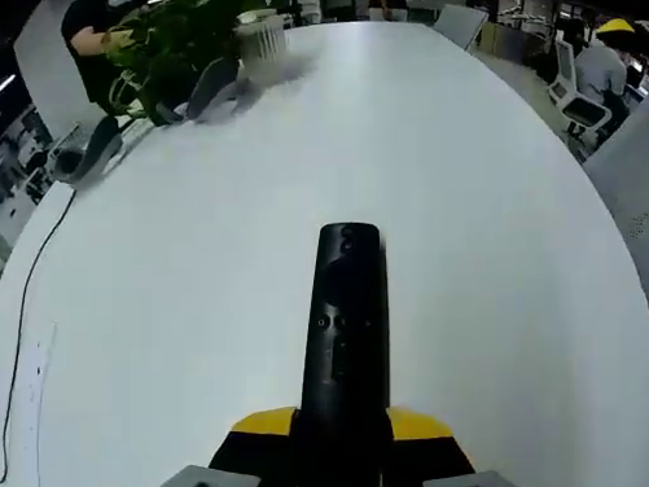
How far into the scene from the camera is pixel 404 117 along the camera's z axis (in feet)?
0.926

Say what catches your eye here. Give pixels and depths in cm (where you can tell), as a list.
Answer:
- slim black remote control (346, 336): 12.0 cm
- white oval table (498, 238): 16.8 cm
- leafy green potted plant (180, 38)

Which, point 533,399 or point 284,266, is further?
point 284,266

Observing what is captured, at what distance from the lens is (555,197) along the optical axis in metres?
0.186

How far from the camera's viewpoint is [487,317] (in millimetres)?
137

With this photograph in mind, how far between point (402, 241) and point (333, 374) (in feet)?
0.337

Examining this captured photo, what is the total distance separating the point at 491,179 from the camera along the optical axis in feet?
0.674

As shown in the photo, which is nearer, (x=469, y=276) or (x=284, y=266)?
(x=469, y=276)

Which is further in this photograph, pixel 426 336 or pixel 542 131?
pixel 542 131

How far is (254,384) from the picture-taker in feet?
0.441

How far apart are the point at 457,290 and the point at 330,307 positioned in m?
0.081

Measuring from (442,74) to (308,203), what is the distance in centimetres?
38.4

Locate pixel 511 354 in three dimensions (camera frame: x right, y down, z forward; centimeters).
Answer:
(10.7, 6.1, 12.0)

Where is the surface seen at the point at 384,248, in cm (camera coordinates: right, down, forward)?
(3.9, 0.3, 17.7)

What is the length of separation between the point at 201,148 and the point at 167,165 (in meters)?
0.050

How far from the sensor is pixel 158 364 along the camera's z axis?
14.7 cm

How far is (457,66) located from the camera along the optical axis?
41.8 cm

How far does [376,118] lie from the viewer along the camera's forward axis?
285 millimetres
